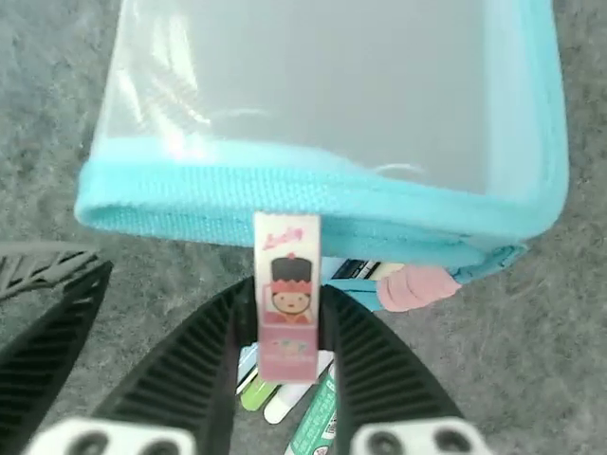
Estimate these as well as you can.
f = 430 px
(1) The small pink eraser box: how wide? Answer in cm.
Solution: 1.7
